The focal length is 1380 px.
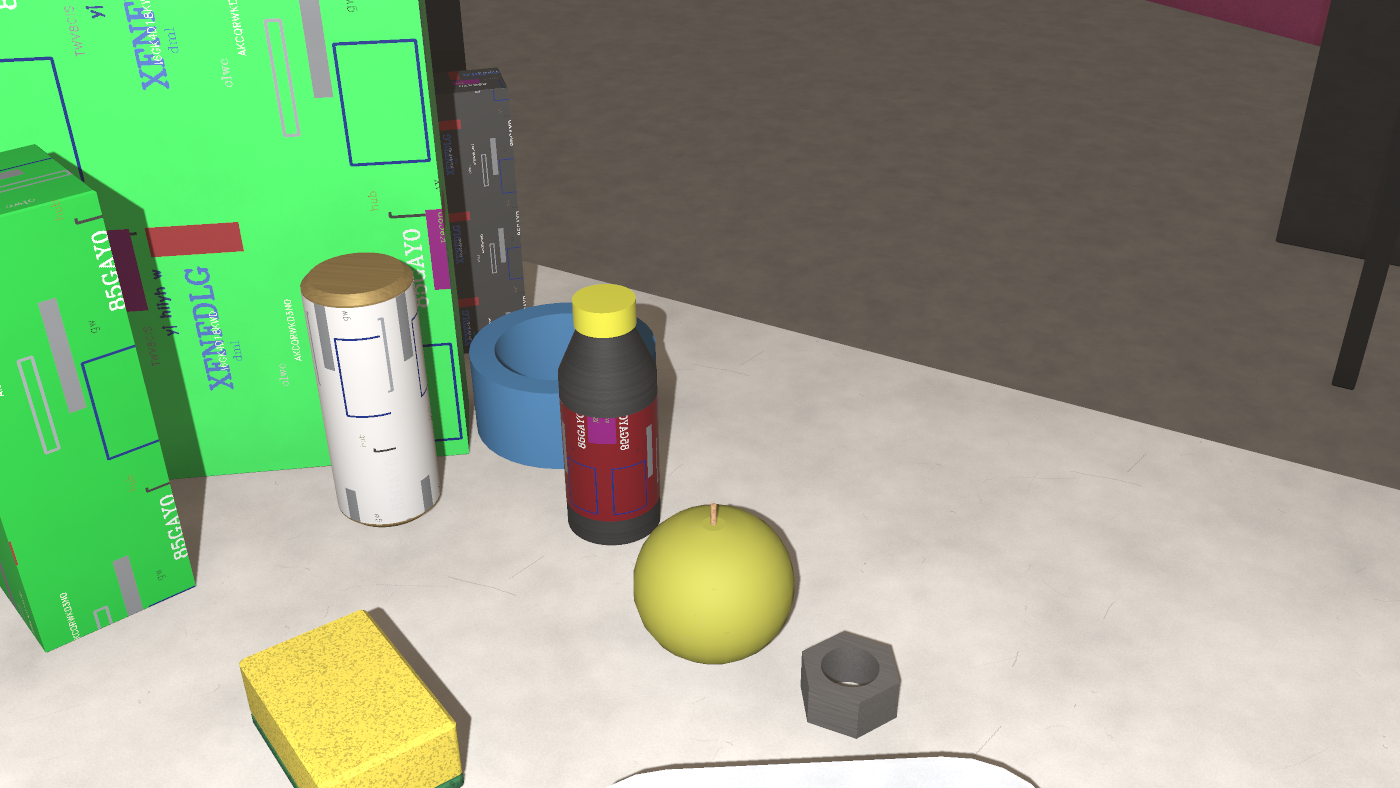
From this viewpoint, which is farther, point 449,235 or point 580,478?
point 449,235

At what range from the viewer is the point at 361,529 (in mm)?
705

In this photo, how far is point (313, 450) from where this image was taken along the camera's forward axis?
0.75 metres

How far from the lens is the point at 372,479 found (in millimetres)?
686

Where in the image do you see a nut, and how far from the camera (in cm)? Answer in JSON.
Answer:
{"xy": [852, 667], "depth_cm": 60.3}

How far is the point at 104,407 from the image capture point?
0.60m

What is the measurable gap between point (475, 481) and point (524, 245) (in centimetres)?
209.1

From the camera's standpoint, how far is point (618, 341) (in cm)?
64.5

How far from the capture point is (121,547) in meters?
0.63

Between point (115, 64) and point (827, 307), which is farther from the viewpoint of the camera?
point (827, 307)

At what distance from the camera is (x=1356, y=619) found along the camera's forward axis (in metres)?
0.64

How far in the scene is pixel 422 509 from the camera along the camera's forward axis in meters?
0.71

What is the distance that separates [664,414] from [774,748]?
0.27 metres

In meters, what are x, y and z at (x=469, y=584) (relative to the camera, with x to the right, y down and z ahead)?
(-0.112, 0.092, 0.667)

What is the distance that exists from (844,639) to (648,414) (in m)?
0.15

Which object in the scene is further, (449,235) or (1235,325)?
(1235,325)

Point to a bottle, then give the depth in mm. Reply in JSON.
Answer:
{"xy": [609, 420], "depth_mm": 654}

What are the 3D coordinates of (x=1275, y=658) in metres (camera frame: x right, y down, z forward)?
(0.258, 0.119, 0.619)

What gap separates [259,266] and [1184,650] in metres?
0.48
